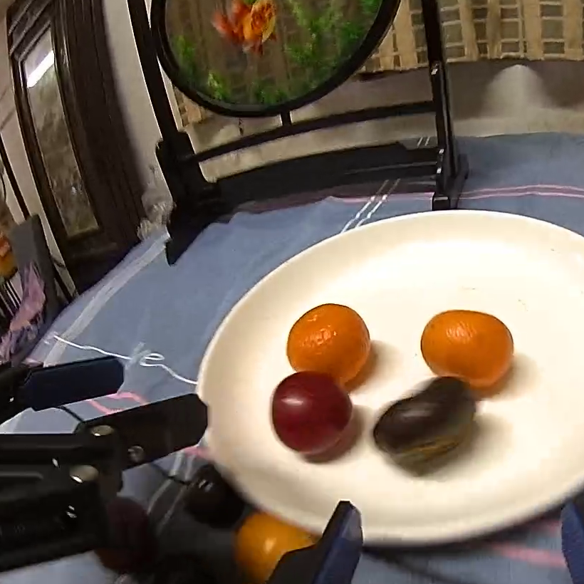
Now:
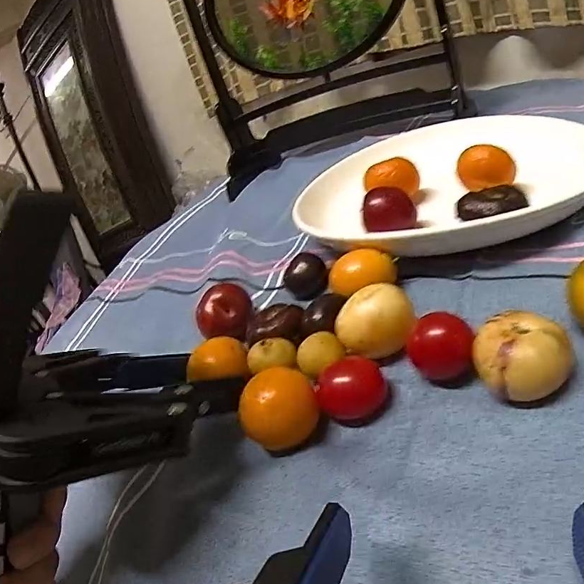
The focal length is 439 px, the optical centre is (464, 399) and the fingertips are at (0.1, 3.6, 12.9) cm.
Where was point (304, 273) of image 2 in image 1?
[211, 497]
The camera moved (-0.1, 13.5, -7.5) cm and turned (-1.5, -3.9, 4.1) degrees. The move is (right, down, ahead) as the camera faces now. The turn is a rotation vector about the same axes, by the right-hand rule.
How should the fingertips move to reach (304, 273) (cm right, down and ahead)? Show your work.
Same point in image 1: (211, 497)
Lens distortion: too large to triangulate
Depth ≈ 26.4 cm
Right of the camera ≈ -10.4 cm
Down from the camera ≈ -8.1 cm
From the fingertips = (right, down, depth) - fingertips = (-10.4, -8.1, 26.4) - (0.1, 3.6, 12.9) = (-10.5, -11.7, 13.5) cm
Is that point where the fingertips would close? no
